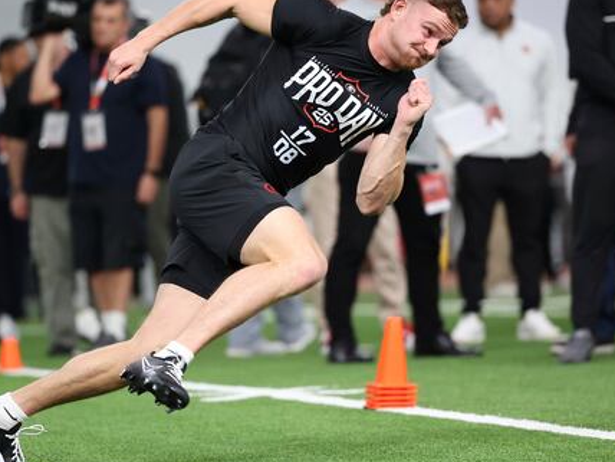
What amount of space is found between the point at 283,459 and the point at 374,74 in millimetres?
1337

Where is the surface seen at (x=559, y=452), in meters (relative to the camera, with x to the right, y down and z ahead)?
(0.83, 0.73, 8.98)

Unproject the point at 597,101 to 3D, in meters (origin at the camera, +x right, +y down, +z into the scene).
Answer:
(1.51, -0.68, 14.30)

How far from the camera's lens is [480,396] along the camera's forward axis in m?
11.9

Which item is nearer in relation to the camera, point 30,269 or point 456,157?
point 456,157

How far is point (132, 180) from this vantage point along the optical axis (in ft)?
54.6

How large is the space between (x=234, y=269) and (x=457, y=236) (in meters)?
22.4

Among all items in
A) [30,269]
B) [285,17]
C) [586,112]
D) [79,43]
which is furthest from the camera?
[30,269]

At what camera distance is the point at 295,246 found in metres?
8.51

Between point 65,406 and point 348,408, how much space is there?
4.60 feet

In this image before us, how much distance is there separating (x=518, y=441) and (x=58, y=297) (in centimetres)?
828

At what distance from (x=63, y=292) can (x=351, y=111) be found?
28.1 feet

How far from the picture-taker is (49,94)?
673 inches

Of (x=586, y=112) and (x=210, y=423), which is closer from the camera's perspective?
(x=210, y=423)

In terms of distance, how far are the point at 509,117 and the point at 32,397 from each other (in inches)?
347

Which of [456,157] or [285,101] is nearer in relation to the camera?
[285,101]

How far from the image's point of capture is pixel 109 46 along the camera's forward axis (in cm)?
1652

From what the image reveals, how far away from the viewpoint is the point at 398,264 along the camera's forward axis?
57.2ft

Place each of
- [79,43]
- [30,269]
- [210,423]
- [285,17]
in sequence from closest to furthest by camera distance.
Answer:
[285,17] → [210,423] → [79,43] → [30,269]

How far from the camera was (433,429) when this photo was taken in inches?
400

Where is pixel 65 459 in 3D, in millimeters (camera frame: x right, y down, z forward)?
(-833, 786, 9389)

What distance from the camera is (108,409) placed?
11.8 m

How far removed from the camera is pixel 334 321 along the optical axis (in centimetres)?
1489
